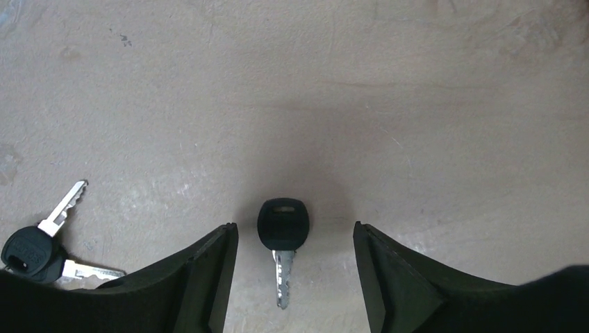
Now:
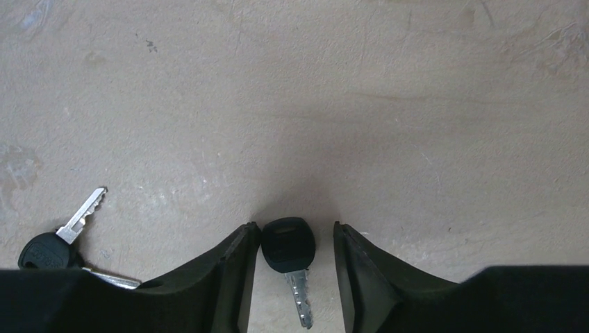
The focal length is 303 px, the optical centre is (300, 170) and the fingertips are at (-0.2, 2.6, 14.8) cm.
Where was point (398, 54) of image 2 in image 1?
[366, 43]
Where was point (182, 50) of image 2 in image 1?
[156, 43]
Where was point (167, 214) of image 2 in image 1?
[147, 205]
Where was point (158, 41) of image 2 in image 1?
[132, 36]
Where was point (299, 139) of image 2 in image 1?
[273, 128]
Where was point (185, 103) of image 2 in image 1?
[161, 96]
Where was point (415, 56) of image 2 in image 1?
[382, 44]
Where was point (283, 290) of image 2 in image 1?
[264, 275]
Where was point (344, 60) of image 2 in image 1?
[314, 49]
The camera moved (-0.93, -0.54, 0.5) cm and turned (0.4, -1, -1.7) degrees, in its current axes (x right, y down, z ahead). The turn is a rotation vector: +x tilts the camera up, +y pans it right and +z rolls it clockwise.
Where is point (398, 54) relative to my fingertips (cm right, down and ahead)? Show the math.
Same point in image 1: (366, 43)
Lens distortion: small
Corrected for the turn = (366, 43) rotated by (-0.4, 1, 1.7) degrees = (375, 47)
Shift in x = 375 - 398 = -23 px
Pixels from centre = 375 - 300 = 75 px
Depth = (focal length × move right - pixels from centre × move ahead) / shift = (303 × (-0.93) - 75 × 0.5) / (-23) = (-281.79 - 37.5) / (-23) = -319.29 / (-23) = 13.9 cm
Right of the camera = (x - centre x) × depth / focal length = (398 - 300) × 13.9 / 303 = 4.5 cm
Down from the camera = (y - centre y) × depth / focal length = (54 - 170) × 13.9 / 303 = -5.3 cm
From the fingertips = (right, down, depth) - fingertips = (4.5, -5.3, 13.9) - (-0.2, 2.6, 14.8) = (4.7, -7.9, -0.9) cm
Would closing now pinch that exact spot? no
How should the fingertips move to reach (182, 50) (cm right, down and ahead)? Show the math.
Same point in image 1: (156, 43)
Lens distortion: small
Corrected for the turn = (156, 43) rotated by (-0.4, 1, 1.7) degrees = (167, 42)
Shift in x = 167 - 182 = -15 px
Pixels from centre = 167 - 300 = -133 px
Depth = (focal length × move right - pixels from centre × move ahead) / shift = (303 × (-0.93) - (-133) × 0.5) / (-15) = (-281.79 - (-66.5)) / (-15) = -215.29 / (-15) = 14.4 cm
Right of the camera = (x - centre x) × depth / focal length = (182 - 300) × 14.4 / 303 = -5.6 cm
Down from the camera = (y - centre y) × depth / focal length = (50 - 170) × 14.4 / 303 = -5.7 cm
From the fingertips = (right, down, depth) - fingertips = (-5.6, -5.7, 14.4) - (-0.2, 2.6, 14.8) = (-5.4, -8.3, -0.4) cm
Would closing now pinch that exact spot? no
